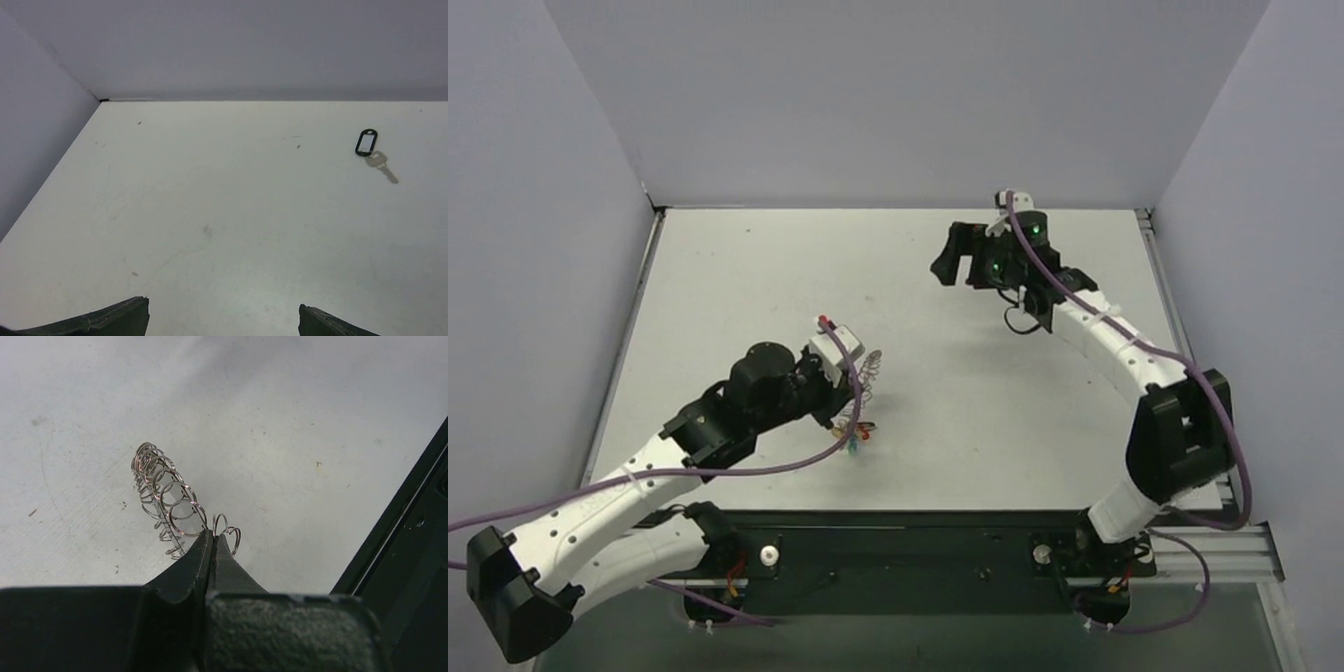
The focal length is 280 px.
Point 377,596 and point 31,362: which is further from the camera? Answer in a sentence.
As for point 377,596 and point 31,362, the farther away is point 31,362.

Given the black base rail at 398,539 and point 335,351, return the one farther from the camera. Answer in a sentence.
Of the black base rail at 398,539 and point 335,351, the one with the larger depth is point 335,351.

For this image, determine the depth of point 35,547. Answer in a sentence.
The range from the camera to point 35,547 is 0.329 m.

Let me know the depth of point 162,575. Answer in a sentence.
The photo places point 162,575 at a depth of 0.087 m.

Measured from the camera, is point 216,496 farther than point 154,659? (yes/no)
yes

